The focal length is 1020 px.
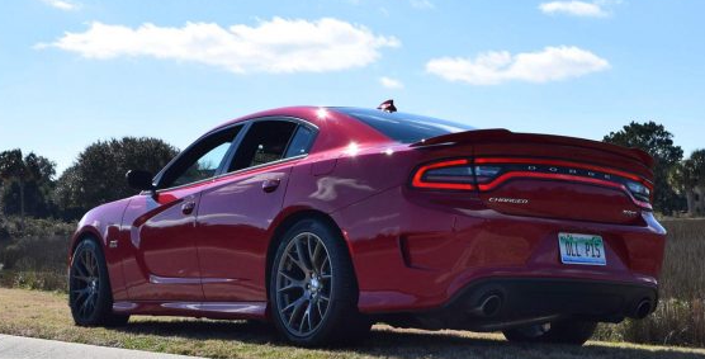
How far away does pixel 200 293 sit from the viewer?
24.4 feet

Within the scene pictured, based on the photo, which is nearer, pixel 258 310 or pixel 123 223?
pixel 258 310

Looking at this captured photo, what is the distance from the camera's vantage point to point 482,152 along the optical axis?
228 inches

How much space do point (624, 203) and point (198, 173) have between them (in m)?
3.37

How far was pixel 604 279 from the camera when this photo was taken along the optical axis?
5977 millimetres

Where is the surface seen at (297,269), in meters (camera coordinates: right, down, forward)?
(-0.35, 0.58, 6.55)

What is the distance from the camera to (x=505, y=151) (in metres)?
5.82

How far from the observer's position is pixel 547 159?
5.94 m

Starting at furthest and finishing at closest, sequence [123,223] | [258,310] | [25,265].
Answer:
1. [25,265]
2. [123,223]
3. [258,310]

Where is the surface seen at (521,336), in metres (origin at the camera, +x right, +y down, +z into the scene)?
(1.23, 1.14, 7.38)

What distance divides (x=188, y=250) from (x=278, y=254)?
1213 millimetres

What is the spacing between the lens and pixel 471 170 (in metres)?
5.76

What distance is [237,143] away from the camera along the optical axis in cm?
759

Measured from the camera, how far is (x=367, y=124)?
6539 millimetres

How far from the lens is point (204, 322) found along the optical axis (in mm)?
9201

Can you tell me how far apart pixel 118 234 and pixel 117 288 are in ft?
1.50

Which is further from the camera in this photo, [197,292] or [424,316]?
[197,292]

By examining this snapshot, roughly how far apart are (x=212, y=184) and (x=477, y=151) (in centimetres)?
246

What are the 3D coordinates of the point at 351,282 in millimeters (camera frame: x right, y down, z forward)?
(-4, 612, 6075)

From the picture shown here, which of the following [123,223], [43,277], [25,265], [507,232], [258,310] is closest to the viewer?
[507,232]

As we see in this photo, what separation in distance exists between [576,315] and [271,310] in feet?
6.46

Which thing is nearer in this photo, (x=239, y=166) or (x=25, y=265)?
(x=239, y=166)

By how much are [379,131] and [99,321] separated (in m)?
3.66
